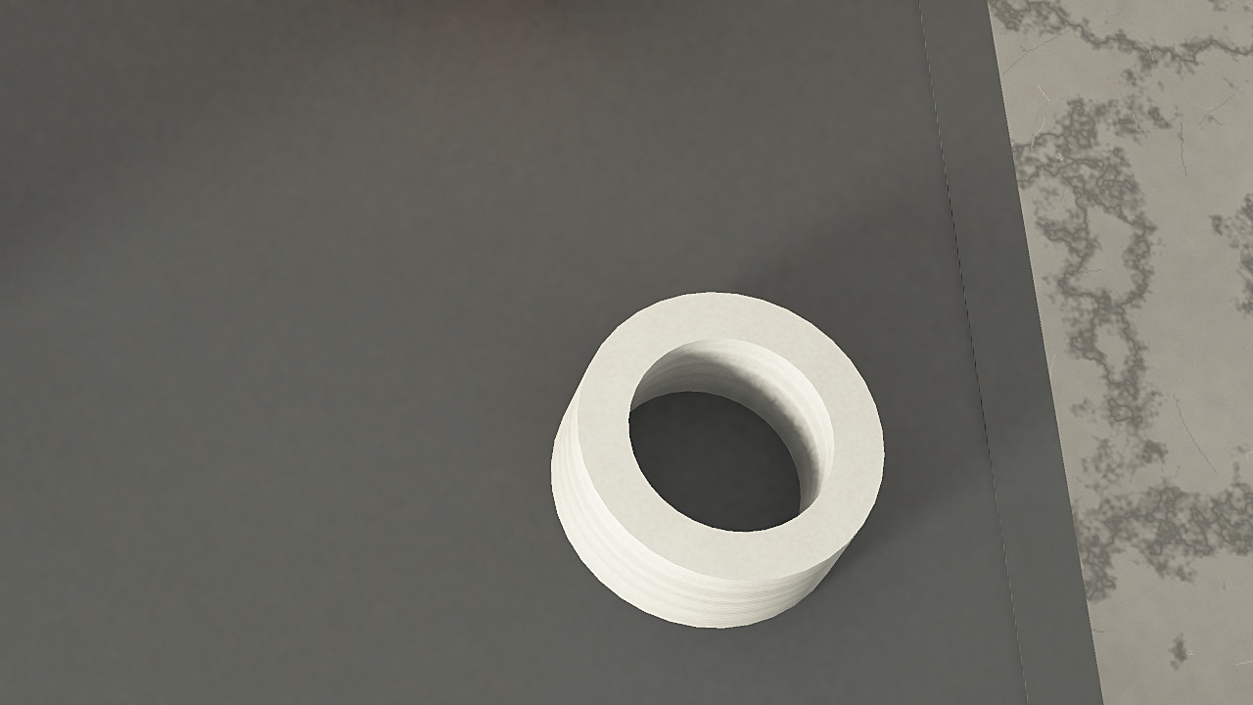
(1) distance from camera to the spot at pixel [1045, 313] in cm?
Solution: 104.7 cm.
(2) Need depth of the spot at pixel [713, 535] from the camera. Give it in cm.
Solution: 50.4 cm.
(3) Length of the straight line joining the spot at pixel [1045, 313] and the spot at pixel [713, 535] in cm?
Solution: 55.7 cm.
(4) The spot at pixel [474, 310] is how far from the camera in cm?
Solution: 53.3 cm.
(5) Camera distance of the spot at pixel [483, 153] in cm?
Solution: 54.6 cm.
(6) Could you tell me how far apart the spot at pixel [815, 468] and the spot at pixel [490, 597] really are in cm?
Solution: 5.4 cm.
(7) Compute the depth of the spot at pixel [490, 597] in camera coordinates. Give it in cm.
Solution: 51.3 cm.
